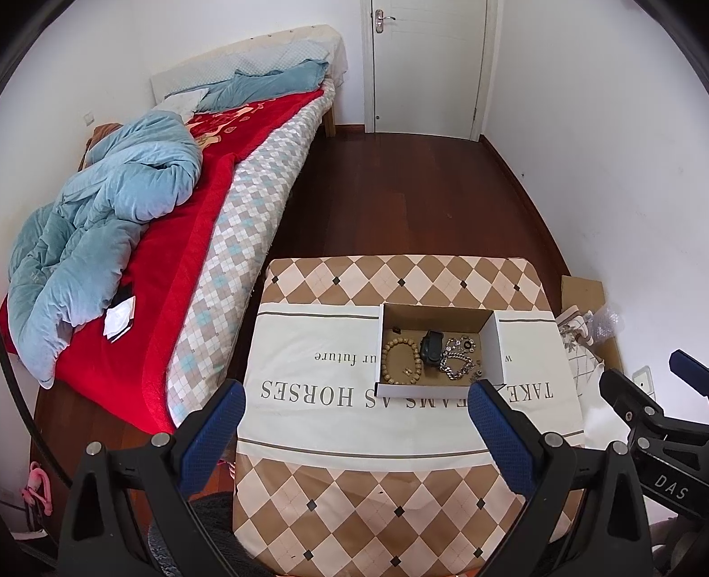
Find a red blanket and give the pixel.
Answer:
(173, 247)

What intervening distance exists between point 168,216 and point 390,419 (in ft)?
2.368

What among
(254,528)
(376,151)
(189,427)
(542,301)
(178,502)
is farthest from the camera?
(376,151)

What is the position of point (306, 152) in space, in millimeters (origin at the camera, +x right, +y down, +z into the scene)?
(-190, -538, 985)

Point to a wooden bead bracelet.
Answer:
(399, 360)

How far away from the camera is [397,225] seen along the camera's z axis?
49.79 inches

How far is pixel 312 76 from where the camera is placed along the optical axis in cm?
130.6

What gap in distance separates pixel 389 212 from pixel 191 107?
157.1cm

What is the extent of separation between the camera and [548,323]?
1.430 feet

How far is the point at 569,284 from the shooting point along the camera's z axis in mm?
728

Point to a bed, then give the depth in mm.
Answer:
(245, 207), 646 mm

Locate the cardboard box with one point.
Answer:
(384, 337)

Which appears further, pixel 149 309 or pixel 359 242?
pixel 359 242

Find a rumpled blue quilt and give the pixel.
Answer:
(110,212)

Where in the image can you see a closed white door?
(426, 63)

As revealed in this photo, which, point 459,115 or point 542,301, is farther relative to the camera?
point 459,115

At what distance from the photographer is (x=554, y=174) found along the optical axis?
101.8 centimetres

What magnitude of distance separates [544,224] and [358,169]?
111.7 cm

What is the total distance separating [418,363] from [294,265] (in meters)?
0.304

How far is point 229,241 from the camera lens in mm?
575

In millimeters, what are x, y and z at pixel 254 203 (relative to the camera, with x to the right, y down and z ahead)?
(-262, -224, 666)

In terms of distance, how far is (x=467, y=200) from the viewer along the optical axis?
138.6cm

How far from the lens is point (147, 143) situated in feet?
1.873
